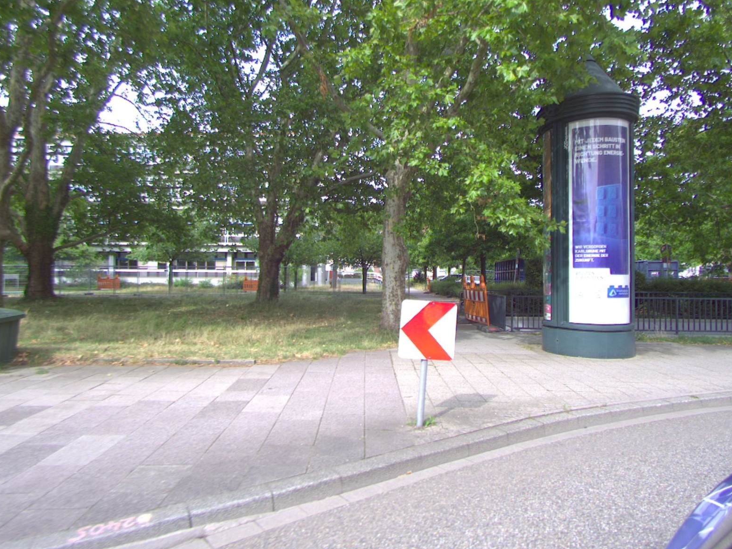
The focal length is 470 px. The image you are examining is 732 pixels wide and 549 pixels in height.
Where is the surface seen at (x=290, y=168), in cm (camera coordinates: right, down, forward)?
(-220, -295, 1339)

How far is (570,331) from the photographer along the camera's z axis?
8.32 metres

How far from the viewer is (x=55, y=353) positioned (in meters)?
6.81

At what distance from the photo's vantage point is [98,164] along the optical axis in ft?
71.9

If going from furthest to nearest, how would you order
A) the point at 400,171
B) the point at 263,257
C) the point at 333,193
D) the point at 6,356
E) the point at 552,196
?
the point at 333,193, the point at 263,257, the point at 400,171, the point at 552,196, the point at 6,356

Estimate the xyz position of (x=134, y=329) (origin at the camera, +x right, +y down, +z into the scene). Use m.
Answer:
(-5.16, 1.18, 10.19)

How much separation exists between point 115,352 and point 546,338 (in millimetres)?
7412

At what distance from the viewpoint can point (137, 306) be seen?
60.1ft

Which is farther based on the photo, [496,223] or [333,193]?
[333,193]

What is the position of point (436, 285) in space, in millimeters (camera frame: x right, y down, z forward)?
(5883, 948, 39696)

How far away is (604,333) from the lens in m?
8.05

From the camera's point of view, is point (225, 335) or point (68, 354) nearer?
point (68, 354)

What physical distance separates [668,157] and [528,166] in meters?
6.54

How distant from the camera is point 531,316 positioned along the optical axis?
53.2 ft

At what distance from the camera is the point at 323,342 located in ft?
28.3

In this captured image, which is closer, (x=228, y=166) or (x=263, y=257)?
(x=228, y=166)

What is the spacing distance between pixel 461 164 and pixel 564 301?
117 inches

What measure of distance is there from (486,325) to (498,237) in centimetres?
1912

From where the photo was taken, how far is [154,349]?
732 cm

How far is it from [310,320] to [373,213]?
510 cm

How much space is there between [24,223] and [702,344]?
81.6 ft

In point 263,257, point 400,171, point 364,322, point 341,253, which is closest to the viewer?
point 400,171

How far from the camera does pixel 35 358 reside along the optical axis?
667 cm
